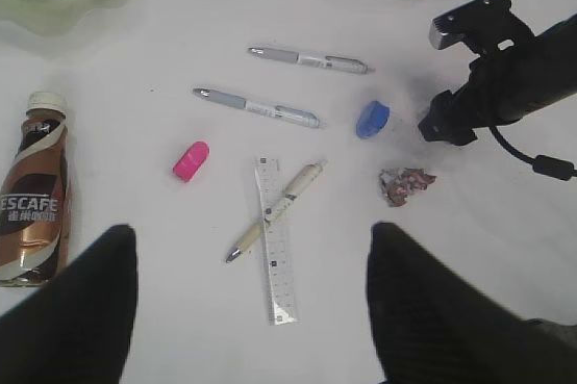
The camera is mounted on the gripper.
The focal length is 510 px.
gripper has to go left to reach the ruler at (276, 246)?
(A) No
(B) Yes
(A)
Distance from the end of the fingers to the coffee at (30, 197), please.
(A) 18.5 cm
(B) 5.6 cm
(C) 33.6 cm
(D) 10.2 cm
(C)
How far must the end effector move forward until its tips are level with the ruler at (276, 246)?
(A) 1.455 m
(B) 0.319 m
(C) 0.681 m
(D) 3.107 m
(B)
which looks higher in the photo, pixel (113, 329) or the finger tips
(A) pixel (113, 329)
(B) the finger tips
(B)
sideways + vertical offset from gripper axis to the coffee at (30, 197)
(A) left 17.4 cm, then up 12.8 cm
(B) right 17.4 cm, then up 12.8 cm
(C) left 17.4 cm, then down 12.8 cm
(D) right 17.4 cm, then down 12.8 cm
(C)
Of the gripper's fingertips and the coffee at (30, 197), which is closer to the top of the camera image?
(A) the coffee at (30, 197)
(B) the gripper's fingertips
(A)
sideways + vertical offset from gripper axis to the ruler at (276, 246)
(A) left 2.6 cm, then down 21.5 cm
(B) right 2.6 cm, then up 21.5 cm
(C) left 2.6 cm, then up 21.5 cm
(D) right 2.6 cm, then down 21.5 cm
(D)
